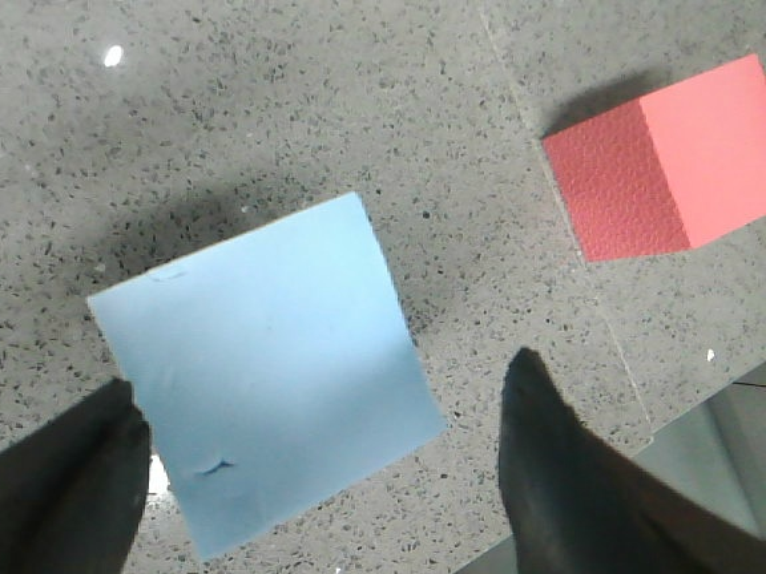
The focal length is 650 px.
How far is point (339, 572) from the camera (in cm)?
26.0
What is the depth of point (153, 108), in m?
0.25
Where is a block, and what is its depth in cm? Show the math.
Position in the image: (661, 173)
Endpoints: (647, 94), (704, 243)
Size in the image = √((704 - 647)² + (243 - 94)²) = 160 px
True size ≈ 5.9 cm
Distance = focal length × true size / size in the image = 650 × 5.9 / 160 = 24.0 cm
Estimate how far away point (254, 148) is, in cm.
25.8
